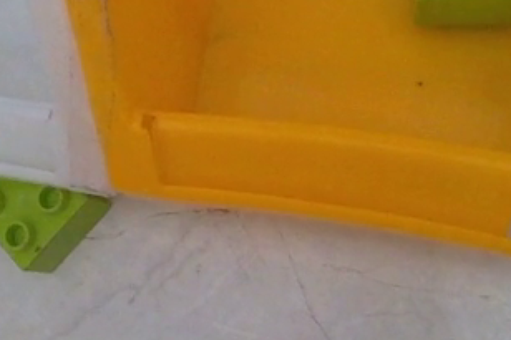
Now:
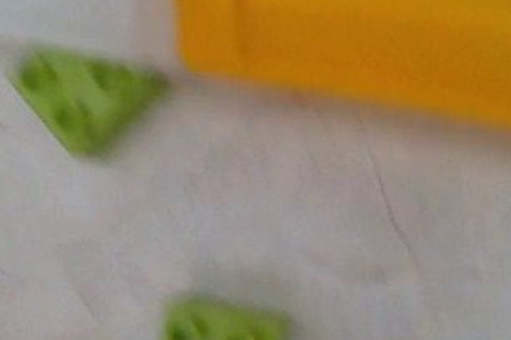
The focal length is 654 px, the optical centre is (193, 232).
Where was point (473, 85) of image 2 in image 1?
[356, 200]
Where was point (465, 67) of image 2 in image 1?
[347, 185]
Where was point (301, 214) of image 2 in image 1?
[232, 315]
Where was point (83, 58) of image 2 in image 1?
[29, 184]
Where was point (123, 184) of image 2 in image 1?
[73, 294]
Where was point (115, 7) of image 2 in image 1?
[53, 144]
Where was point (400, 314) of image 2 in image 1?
out of view
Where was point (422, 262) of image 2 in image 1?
out of view
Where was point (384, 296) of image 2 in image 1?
out of view
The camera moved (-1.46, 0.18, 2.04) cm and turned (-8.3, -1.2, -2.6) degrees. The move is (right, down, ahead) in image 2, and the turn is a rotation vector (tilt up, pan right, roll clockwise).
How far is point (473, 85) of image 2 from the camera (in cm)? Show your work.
Same point in image 1: (356, 200)
Lens distortion: small
With the camera's turn undone = (356, 200) rotated by (8.3, 1.2, 2.6) degrees = (377, 111)
Parallax in x = 377 - 473 = -96 px
Pixels from centre = 377 - 193 = 184 px
Depth = (focal length * move right - pixels from centre * move ahead) / parallax = (654 * (-1.46) - 184 * 2.04) / (-96) = (-954.84 - 375.36) / (-96) = -1330.2 / (-96) = 13.9 cm
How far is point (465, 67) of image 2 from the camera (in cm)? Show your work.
Same point in image 1: (347, 185)
Lens distortion: small
With the camera's turn undone = (347, 185) rotated by (8.3, 1.2, 2.6) degrees = (369, 95)
Parallax in x = 369 - 465 = -96 px
Pixels from centre = 369 - 193 = 176 px
Depth = (focal length * move right - pixels from centre * move ahead) / parallax = (654 * (-1.46) - 176 * 2.04) / (-96) = (-954.84 - 359.04) / (-96) = -1313.88 / (-96) = 13.7 cm
